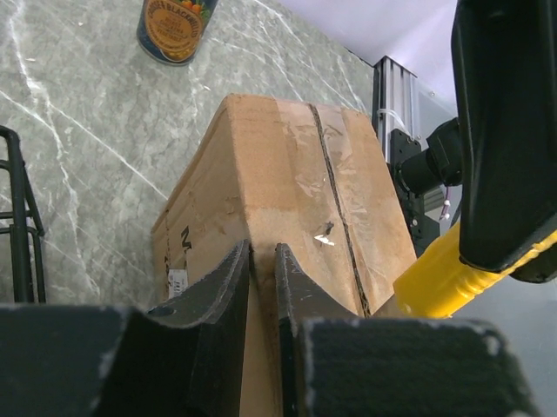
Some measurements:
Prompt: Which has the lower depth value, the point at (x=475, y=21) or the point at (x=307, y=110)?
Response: The point at (x=475, y=21) is the nearer one.

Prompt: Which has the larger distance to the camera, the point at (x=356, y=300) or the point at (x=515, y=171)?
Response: Looks like the point at (x=356, y=300).

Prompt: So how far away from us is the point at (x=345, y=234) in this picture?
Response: Roughly 17.0 centimetres from the viewpoint.

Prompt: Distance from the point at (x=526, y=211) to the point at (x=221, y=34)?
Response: About 50.0 centimetres.

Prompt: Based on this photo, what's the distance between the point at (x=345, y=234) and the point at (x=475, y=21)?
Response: Around 10.1 centimetres, point to point.

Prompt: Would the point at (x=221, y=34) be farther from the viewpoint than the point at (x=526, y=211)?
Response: yes

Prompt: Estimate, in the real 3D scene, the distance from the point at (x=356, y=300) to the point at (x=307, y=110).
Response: roughly 10.7 centimetres

